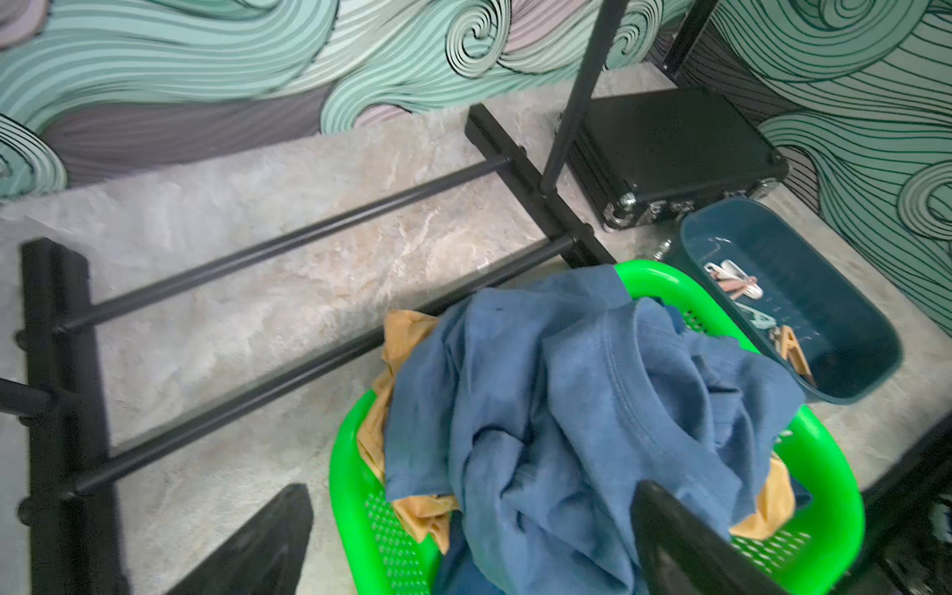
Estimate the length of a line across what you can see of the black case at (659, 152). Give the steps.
Actual size ≈ 30.5 cm
Opposite edges: (573, 172), (757, 130)
Apparent size = √((757 - 573)² + (172 - 130)²) = 189 px
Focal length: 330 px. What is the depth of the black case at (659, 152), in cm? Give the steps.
Distance from the camera = focal length × actual size / apparent size = 330 × 30.5 / 189 = 53.3 cm
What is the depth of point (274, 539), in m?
0.075
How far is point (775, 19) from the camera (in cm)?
58.2
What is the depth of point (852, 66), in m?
0.519
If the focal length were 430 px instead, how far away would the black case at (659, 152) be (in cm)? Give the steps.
Distance from the camera = focal length × actual size / apparent size = 430 × 30.5 / 189 = 69.4 cm
